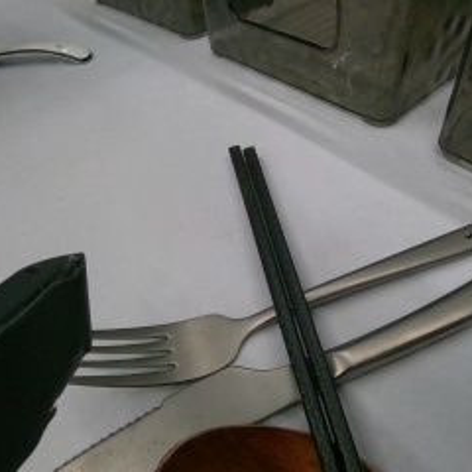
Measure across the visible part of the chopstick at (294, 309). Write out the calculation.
Actual span ≈ 1.1 cm
Endpoints: (278, 315), (308, 305)
Apparent span = √((308 - 278)² + (315 - 305)²) = 32 px
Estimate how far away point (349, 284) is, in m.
0.16
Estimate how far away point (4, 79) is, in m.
0.31
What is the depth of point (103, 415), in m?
0.14
